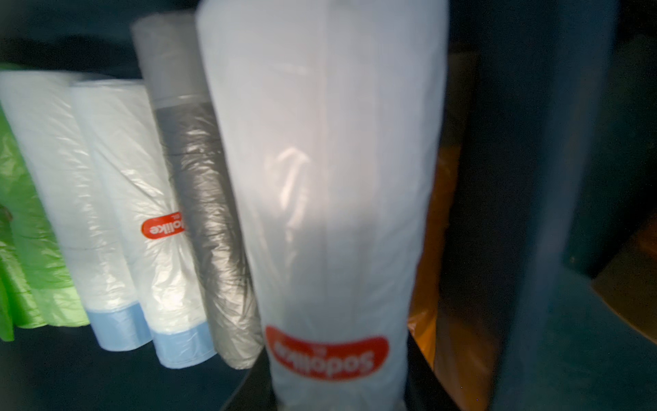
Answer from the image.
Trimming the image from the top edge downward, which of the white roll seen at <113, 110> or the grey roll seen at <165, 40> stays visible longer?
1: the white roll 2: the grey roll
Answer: 1
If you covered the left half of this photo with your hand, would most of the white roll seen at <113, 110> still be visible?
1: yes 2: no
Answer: 2
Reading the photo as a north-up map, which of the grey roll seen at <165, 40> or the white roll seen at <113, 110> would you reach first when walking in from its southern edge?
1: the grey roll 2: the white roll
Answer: 2
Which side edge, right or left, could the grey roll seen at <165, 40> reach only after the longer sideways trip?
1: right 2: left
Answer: 1
